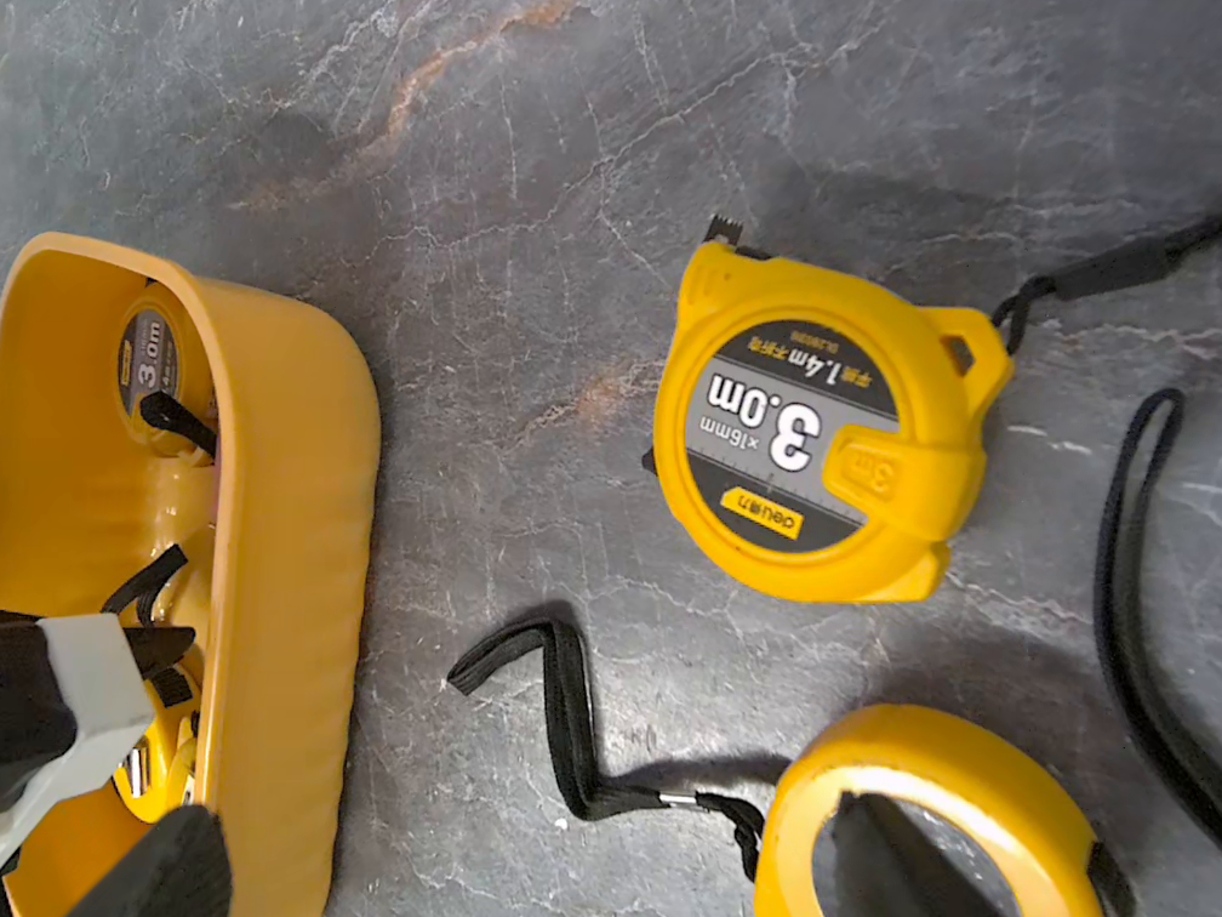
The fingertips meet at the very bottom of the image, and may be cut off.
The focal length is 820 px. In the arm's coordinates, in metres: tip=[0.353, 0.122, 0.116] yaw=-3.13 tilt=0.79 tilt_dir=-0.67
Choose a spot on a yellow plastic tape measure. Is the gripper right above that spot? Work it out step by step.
Yellow plastic tape measure: at (824, 389)
Spot straight below the gripper: (829, 649)
Offset right in the picture ≈ 0.010 m
Offset up in the picture ≈ 0.054 m
Picture right, in the arm's axes = (cos(yaw), sin(yaw)) = (cos(-3.13), sin(-3.13)) = (-1.000, -0.012)
Picture up, in the arm's axes = (-sin(yaw), cos(yaw)) = (0.012, -1.000)
Move = offset right * picture right + offset up * picture up = 0.010 * (-1.000, -0.012) + 0.054 * (0.012, -1.000) = (-0.009, -0.054) m
New position = tip + move = (0.353, 0.122) + (-0.009, -0.054) = (0.344, 0.068) m
Length of the move = sqrt((-0.009)^2 + (-0.054)^2) = 0.055 m
Lined up (within 0.02 m)? 0.055 >= 0.02, so no
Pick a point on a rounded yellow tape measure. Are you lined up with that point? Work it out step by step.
Rounded yellow tape measure: at (914, 753)
Spot straight below the gripper: (829, 649)
Offset right in the picture ≈ 0.024 m
Offset up in the picture ≈ -0.007 m
Picture right, in the arm's axes = (cos(yaw), sin(yaw)) = (cos(-3.13), sin(-3.13)) = (-1.000, -0.012)
Picture up, in the arm's axes = (-sin(yaw), cos(yaw)) = (0.012, -1.000)
Move = offset right * picture right + offset up * picture up = 0.024 * (-1.000, -0.012) + (-0.007) * (0.012, -1.000) = (-0.024, 0.007) m
New position = tip + move = (0.353, 0.122) + (-0.024, 0.007) = (0.329, 0.129) m
Length of the move = sqrt((-0.024)^2 + 0.007^2) = 0.025 m
Lined up (within 0.02 m)? 0.025 >= 0.02, so no
